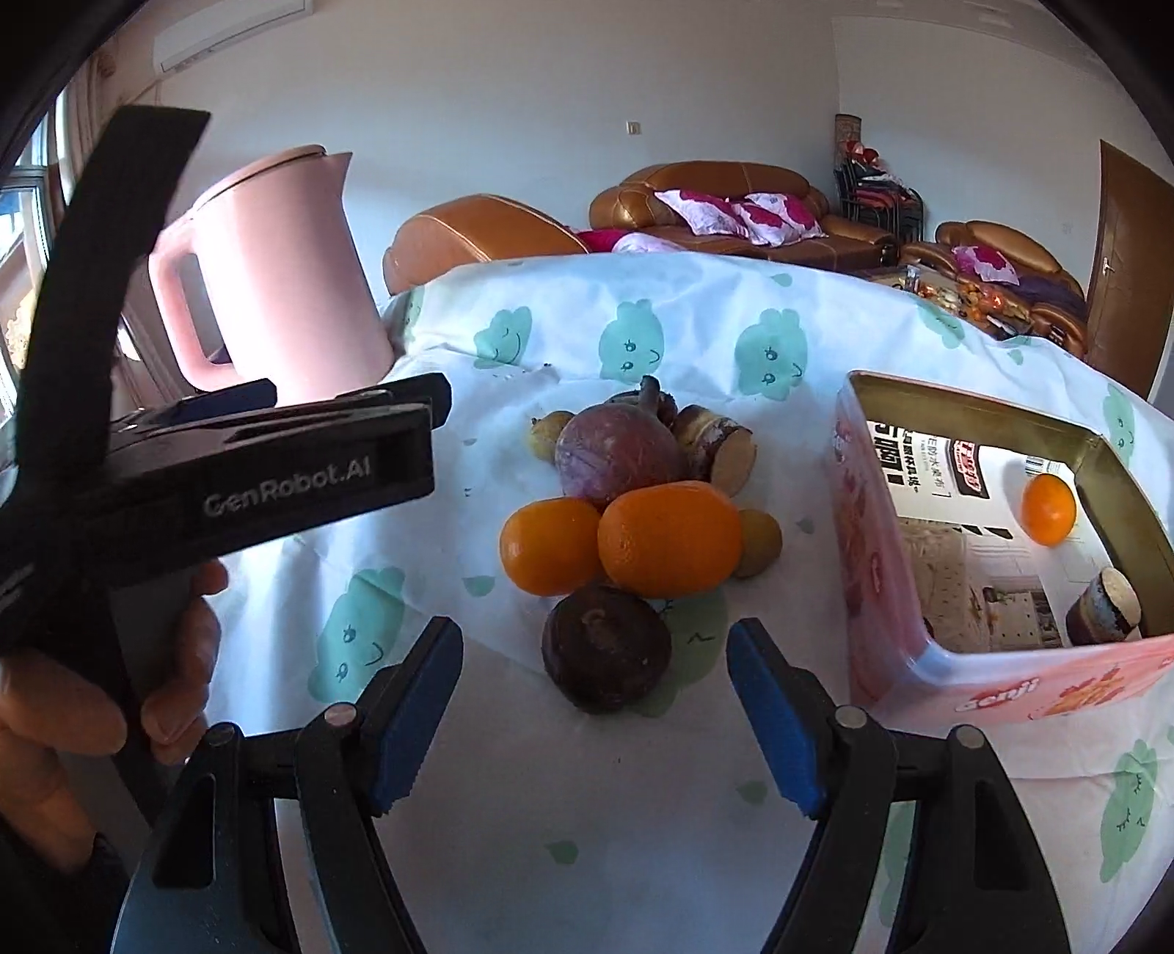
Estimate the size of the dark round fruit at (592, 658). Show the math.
Real size ≈ 3.7 cm
Edge pixels: (560, 691), (648, 604)
Size in pixels = √((648 - 560)² + (691 - 604)²) = 124 px
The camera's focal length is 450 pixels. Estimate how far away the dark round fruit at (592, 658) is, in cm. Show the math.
Distance from the camera = focal length · real size / size in pixels = 450 · 3.7 / 124 = 13.4 cm
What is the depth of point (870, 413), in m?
0.196
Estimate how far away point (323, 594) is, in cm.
17.4
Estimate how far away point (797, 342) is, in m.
0.235
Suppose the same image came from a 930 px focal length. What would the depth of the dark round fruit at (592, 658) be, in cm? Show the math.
Distance from the camera = focal length · real size / size in pixels = 930 · 3.7 / 124 = 27.8 cm
